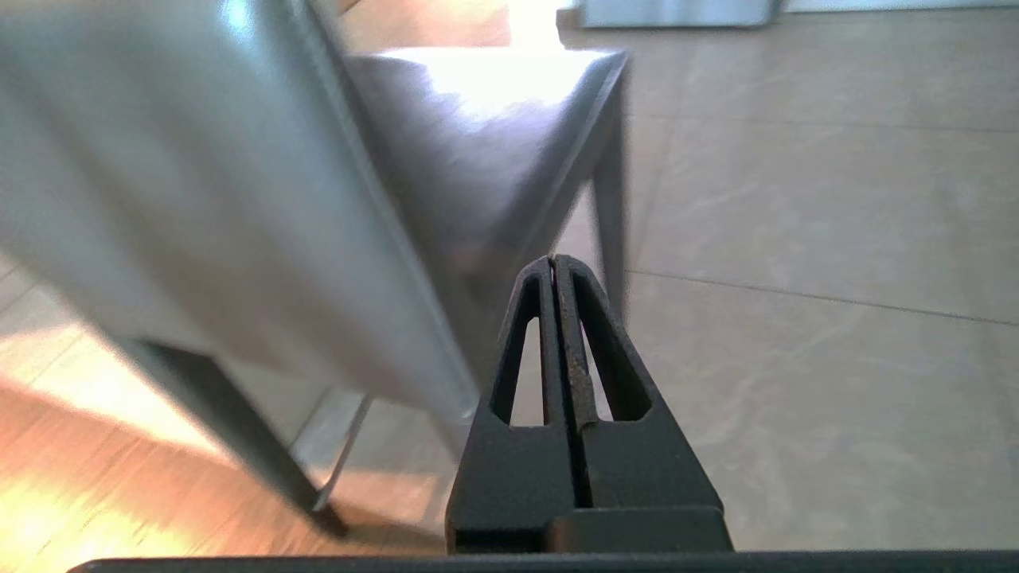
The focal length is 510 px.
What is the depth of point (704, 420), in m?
0.844
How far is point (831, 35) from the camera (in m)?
1.586
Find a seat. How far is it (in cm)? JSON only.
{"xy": [288, 200], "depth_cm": 19.4}
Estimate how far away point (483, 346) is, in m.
0.298
